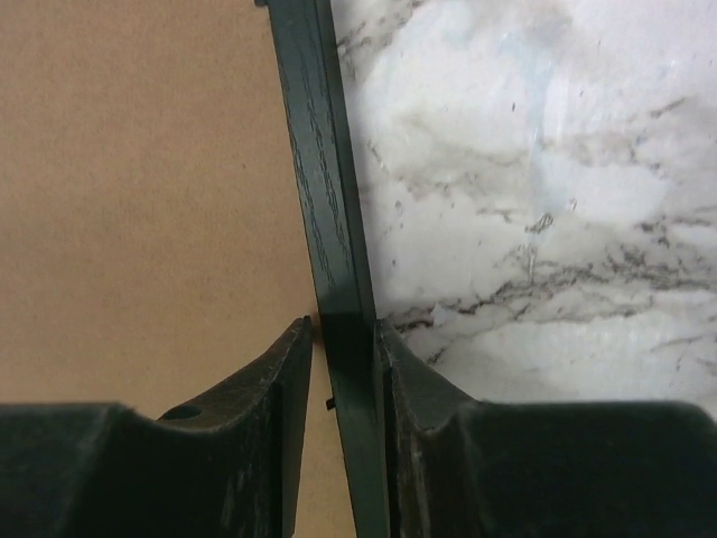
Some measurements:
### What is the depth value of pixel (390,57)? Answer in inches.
5.3 in.

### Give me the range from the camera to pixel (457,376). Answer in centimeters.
15.3 cm.

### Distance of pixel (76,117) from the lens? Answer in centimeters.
16.2 cm.

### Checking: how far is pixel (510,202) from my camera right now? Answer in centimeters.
13.5 cm.

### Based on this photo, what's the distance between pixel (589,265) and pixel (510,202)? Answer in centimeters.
3.1 cm.

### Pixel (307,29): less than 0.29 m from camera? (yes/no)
Yes.

